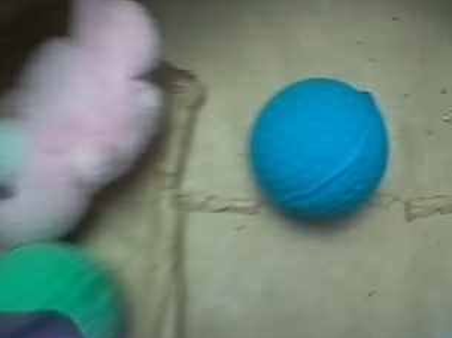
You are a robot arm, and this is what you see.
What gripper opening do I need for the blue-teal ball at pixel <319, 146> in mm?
38 mm
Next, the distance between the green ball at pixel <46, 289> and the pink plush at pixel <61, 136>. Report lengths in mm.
40 mm
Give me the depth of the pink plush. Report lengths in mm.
132 mm
